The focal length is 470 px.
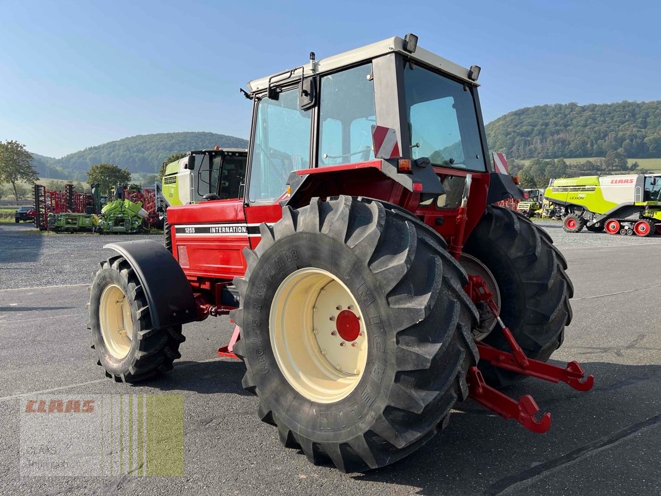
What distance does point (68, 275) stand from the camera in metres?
11.6

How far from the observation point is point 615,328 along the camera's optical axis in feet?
19.5

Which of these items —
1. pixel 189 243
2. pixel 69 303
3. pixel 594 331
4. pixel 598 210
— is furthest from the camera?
pixel 598 210

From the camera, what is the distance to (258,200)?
387 cm

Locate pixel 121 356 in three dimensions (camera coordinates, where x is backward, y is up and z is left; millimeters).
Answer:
(-4270, -992, 1908)

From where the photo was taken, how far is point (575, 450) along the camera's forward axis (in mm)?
2807

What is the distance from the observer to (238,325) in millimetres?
3012

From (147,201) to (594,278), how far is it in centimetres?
2749

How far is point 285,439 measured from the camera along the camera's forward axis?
2719 mm

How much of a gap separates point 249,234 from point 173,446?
1.74 meters

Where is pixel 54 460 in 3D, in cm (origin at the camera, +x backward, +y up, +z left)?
(-282, -128, 166)

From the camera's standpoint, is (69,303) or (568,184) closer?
(69,303)

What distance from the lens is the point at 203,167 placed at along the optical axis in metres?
7.93

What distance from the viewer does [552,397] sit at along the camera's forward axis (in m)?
3.69

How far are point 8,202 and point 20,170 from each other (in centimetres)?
1292

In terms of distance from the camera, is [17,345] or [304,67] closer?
[304,67]

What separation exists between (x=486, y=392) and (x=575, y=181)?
29.1m

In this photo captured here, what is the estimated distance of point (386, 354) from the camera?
232cm

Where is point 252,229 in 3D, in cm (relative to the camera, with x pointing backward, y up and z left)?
(-395, 16, 66)

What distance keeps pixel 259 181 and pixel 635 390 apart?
3.50 m

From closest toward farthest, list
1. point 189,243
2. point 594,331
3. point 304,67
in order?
point 304,67 → point 189,243 → point 594,331

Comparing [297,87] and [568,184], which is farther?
[568,184]

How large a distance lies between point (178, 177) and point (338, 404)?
42.0 feet
